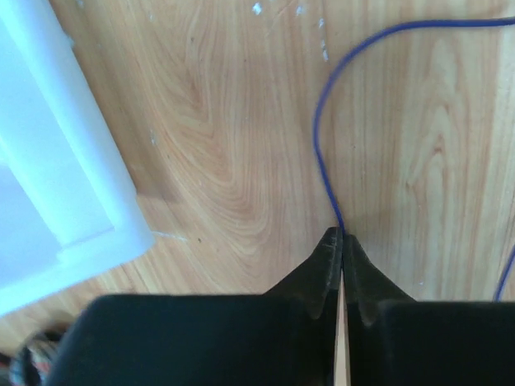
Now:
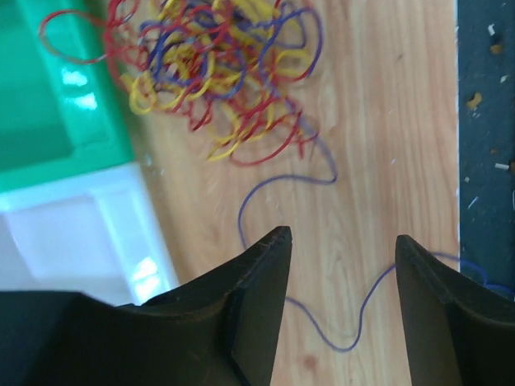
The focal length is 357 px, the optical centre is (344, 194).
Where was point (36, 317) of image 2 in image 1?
on the gripper
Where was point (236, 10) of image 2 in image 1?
out of view
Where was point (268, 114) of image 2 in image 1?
out of view
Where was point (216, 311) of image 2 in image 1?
on the gripper
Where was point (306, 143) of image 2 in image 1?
out of view
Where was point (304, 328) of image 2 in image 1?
hidden
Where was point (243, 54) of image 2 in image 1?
out of view
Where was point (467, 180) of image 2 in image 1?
out of view
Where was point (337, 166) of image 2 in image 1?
out of view
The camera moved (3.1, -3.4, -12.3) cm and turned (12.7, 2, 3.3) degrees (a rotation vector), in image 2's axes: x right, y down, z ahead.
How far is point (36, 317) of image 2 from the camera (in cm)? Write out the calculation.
Match in image 1: it moves with the camera, so can't triangulate
Estimated depth ≈ 3.3 cm
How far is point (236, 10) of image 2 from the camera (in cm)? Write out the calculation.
Match in image 1: out of view, so can't triangulate
Estimated depth ≈ 20.3 cm
